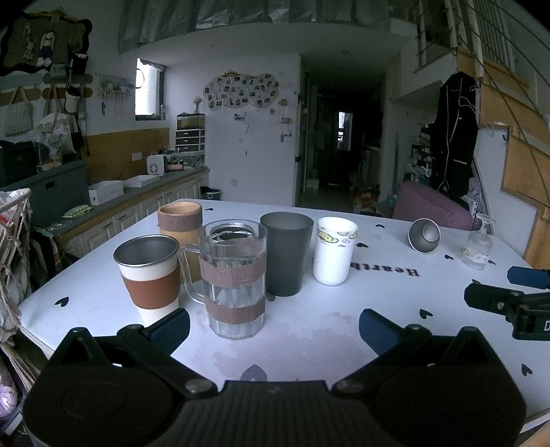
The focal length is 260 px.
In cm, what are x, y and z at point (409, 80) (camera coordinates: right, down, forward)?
(109.1, -137.2, 151.9)

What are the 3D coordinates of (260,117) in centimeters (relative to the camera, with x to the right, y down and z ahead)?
(-16.0, -150.8, 262.3)

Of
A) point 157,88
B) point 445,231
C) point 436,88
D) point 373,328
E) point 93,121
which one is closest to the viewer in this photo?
point 373,328

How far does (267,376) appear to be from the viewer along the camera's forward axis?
24.3 centimetres

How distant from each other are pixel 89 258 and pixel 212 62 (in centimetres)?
301.1

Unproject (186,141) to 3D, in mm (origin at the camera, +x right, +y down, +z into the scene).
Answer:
(-1038, -1293, 2704)

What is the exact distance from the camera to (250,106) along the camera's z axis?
8.482ft

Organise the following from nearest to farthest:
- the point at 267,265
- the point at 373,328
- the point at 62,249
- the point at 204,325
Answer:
the point at 373,328 < the point at 204,325 < the point at 267,265 < the point at 62,249

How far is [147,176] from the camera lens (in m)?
2.134

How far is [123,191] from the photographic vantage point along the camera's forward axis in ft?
5.936

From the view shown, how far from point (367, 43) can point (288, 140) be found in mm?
1413

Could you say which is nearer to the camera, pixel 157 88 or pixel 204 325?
pixel 204 325

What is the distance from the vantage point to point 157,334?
101mm

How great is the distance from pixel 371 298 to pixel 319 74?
3696mm

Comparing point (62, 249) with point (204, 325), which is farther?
point (62, 249)

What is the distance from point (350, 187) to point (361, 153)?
644mm

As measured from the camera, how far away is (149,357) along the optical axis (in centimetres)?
7.2

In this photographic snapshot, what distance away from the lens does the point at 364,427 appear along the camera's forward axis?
0.138ft

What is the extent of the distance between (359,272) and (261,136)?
8.726 feet

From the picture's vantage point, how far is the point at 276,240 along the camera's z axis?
330 millimetres

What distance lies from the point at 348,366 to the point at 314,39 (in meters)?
2.523

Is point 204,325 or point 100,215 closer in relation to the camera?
point 204,325

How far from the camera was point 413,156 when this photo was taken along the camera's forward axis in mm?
1910
